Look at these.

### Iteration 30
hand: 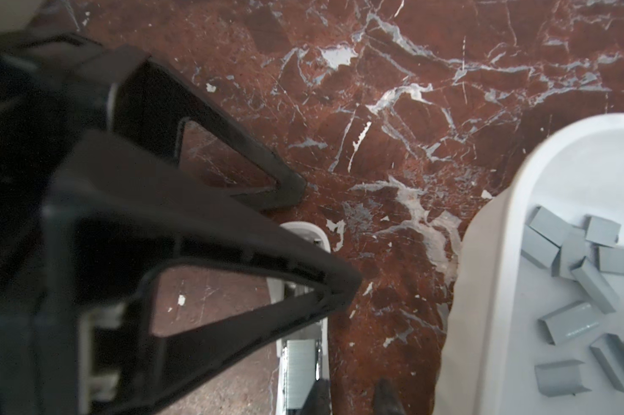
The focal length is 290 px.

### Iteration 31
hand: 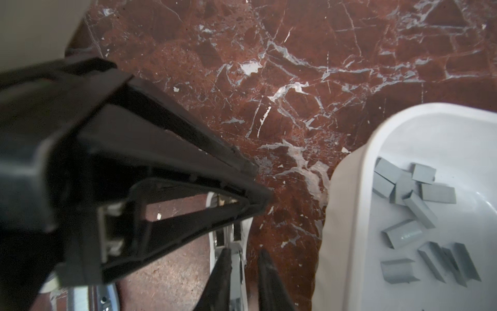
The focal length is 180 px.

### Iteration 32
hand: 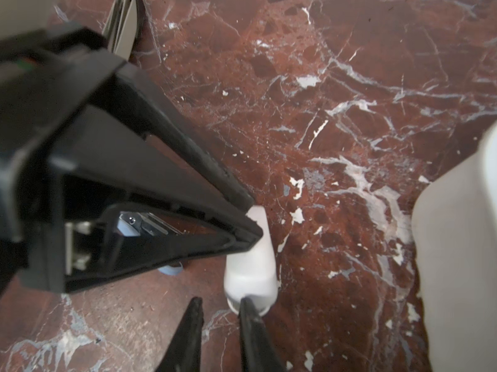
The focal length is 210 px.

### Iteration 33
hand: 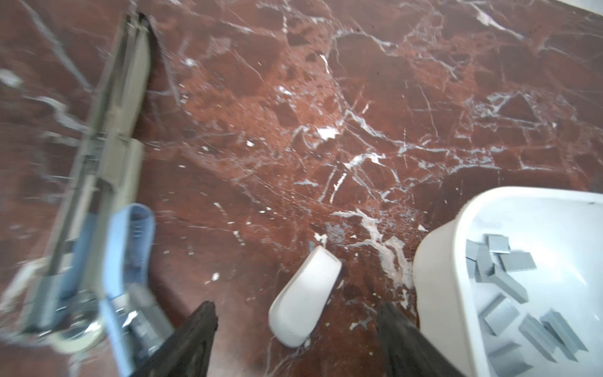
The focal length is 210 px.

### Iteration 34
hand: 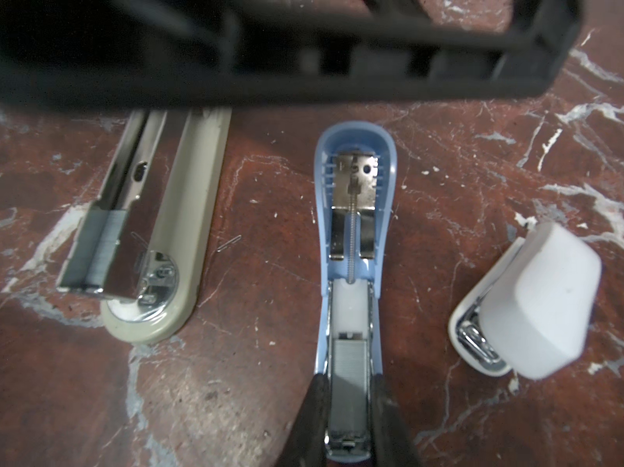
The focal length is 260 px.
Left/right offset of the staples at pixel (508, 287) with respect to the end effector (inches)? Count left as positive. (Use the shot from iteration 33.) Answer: -6.6
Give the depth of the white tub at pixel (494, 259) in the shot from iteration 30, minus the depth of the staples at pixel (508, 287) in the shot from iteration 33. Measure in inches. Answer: -2.7
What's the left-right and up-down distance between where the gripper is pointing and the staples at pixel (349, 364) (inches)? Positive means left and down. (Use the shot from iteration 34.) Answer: -0.1, -0.4
